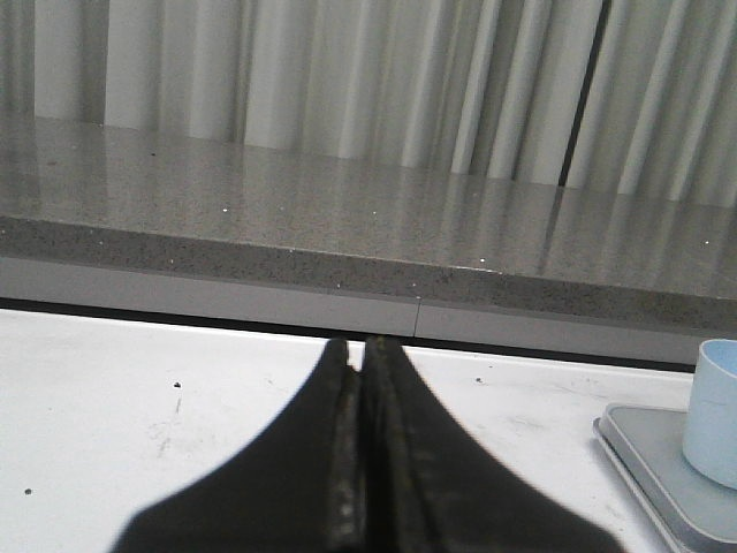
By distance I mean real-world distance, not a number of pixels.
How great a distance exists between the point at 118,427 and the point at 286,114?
2.761ft

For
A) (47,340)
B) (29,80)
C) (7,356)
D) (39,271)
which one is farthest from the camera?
(29,80)

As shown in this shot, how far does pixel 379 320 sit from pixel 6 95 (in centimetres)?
96.6

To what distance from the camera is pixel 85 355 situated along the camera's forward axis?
506mm

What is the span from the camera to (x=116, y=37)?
1.073m

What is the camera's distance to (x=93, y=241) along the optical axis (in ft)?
1.822

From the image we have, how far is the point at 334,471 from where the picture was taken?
0.230 ft

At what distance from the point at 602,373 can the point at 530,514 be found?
605 mm

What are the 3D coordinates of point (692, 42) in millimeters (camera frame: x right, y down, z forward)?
(663, -428, 1168)

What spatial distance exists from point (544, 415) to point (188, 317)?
1.201 ft

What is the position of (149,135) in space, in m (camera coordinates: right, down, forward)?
(-0.419, -0.220, 1.082)

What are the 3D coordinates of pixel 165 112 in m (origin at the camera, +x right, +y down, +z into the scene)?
(-0.417, -0.283, 1.161)

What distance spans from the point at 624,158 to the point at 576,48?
0.849 feet

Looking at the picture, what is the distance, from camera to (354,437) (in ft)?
0.291

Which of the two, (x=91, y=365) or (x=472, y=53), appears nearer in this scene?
(x=91, y=365)

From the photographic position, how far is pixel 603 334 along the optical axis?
62.5cm

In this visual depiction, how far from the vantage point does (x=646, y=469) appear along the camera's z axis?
0.398m

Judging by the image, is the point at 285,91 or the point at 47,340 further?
the point at 285,91

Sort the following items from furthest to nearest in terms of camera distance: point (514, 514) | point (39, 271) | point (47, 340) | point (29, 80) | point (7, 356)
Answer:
point (29, 80)
point (39, 271)
point (47, 340)
point (7, 356)
point (514, 514)

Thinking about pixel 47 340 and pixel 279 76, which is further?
pixel 279 76

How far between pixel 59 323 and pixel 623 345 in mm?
592

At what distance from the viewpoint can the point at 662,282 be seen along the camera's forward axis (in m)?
0.630

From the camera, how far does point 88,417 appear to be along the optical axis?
1.396ft
